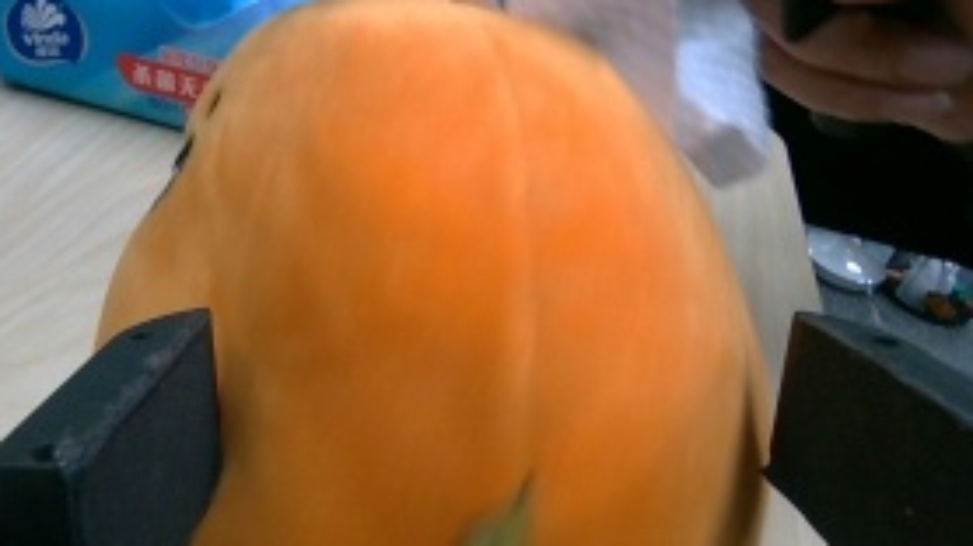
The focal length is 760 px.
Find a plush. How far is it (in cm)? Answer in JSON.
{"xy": [428, 222], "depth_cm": 8.2}
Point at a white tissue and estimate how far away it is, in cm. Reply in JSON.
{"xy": [694, 71], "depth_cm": 14.4}
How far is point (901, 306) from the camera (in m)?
1.536
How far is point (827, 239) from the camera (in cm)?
158.9
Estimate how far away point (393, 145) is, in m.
0.084
